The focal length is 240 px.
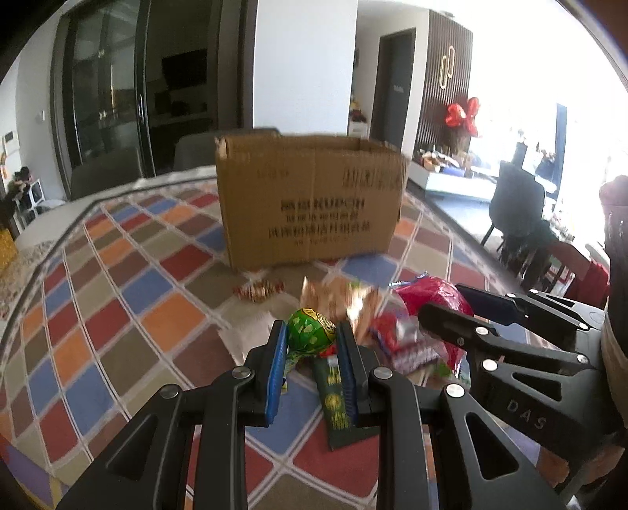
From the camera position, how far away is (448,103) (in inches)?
75.20

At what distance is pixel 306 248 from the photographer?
1.022ft

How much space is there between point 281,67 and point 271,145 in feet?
3.90

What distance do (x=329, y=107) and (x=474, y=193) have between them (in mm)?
2168

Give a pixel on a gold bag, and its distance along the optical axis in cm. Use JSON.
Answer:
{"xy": [337, 297], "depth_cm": 23.4}

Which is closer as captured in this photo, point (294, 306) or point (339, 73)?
point (294, 306)

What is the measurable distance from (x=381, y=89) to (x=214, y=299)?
3.78 m

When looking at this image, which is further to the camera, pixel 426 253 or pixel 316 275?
pixel 426 253

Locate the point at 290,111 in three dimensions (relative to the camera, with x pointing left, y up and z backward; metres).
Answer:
(0.126, 0.937, -1.237)

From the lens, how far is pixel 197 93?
7.904 ft

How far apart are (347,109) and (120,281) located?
5.019 feet

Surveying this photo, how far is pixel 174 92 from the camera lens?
2.29 meters

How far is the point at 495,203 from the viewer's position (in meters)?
1.14

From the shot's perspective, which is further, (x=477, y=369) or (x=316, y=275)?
(x=316, y=275)

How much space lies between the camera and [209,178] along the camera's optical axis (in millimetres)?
595

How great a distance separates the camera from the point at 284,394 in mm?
192

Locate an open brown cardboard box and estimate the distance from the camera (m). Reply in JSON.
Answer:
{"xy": [309, 200], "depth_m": 0.266}

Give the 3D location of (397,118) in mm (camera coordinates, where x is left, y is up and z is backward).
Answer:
(-1156, 1989, -2639)

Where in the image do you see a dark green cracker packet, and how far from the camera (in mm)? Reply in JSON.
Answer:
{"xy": [334, 396], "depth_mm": 184}

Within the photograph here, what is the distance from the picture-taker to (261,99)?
114.2 cm

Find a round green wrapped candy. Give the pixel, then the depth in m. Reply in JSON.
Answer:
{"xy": [310, 332], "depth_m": 0.115}

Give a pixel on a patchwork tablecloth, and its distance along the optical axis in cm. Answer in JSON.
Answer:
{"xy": [117, 274], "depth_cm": 28.8}

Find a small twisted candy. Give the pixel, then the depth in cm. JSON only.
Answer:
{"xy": [258, 290], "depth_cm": 27.1}
